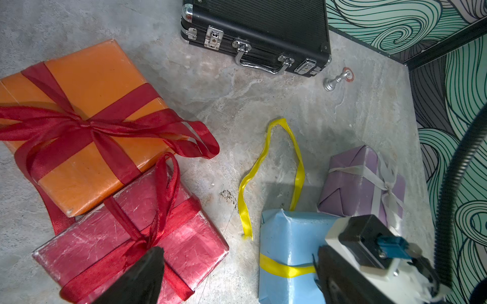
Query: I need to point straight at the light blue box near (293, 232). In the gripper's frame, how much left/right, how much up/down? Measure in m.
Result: Aligning the claw with the light blue box near (293, 232) in the gripper frame takes 0.075 meters right and 0.112 meters down.
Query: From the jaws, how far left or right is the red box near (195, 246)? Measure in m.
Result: Best guess: 0.051 meters left.
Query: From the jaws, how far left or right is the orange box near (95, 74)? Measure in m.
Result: Best guess: 0.156 meters left.
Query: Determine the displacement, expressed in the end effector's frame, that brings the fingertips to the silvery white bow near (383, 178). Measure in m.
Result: Move the gripper 0.278 meters right, 0.100 meters down and 0.213 meters forward.
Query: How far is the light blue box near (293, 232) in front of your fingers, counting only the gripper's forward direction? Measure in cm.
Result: 10.6 centimeters ahead.
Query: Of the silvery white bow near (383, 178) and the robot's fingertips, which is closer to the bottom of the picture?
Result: The robot's fingertips are nearer the bottom of the picture than the silvery white bow near (383, 178).
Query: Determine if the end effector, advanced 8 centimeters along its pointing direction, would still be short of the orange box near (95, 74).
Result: yes
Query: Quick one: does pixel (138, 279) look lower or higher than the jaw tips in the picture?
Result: Pixel (138, 279) is lower in the picture.
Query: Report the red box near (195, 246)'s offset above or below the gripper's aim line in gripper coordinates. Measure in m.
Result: The gripper's vertical error to the red box near (195, 246), expressed in its own frame, is 0.087 meters down.
